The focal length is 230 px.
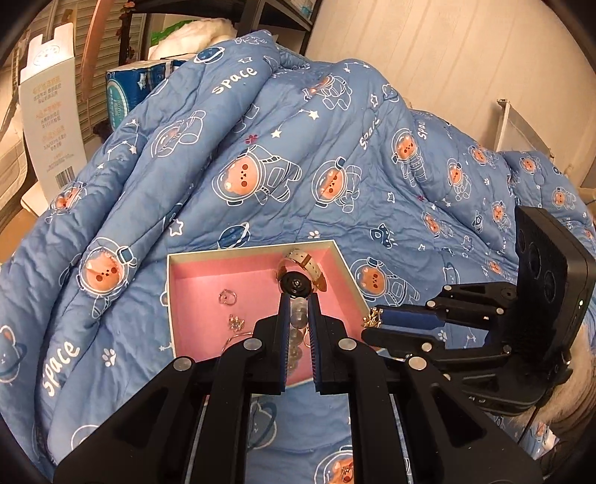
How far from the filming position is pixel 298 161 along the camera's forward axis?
28.6cm

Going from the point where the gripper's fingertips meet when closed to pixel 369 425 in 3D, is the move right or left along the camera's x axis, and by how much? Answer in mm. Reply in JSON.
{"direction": "right", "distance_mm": 19}

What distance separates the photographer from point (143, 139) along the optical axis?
24.6 cm

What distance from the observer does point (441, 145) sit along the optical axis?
0.447m

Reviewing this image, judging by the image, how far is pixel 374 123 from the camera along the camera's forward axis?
347 millimetres

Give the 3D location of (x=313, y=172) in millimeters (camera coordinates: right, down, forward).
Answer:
(24, -99, 321)

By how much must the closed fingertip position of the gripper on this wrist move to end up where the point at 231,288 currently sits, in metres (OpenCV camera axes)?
(-0.076, 0.022, 0.127)

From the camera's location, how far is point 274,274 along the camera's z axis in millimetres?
288

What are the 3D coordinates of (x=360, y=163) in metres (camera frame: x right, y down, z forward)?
(0.107, -0.130, 0.361)

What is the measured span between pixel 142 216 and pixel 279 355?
21.0 centimetres

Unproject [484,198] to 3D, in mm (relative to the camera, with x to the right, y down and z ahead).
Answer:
(530, -118, 481)

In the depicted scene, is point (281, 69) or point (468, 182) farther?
point (468, 182)

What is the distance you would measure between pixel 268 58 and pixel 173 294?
38.1cm

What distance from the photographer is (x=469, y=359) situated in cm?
9.2

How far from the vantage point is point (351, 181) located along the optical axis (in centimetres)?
36.1

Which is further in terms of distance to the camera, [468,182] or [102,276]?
[468,182]

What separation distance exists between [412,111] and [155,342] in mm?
715

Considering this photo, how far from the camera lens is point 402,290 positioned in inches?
12.66

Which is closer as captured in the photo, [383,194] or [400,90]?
[383,194]

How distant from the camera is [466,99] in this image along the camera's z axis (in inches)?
34.26

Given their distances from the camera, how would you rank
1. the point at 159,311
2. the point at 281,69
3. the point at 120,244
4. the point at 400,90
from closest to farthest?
the point at 120,244
the point at 159,311
the point at 281,69
the point at 400,90

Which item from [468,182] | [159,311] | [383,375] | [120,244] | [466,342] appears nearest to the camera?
[383,375]

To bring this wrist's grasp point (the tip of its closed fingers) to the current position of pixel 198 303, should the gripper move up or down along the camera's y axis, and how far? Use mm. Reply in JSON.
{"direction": "down", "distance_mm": 35}

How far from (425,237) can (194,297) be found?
44.3 centimetres

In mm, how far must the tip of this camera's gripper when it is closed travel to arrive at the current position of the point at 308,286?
151

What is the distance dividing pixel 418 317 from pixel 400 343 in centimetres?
3.0

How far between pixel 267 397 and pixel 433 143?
587 millimetres
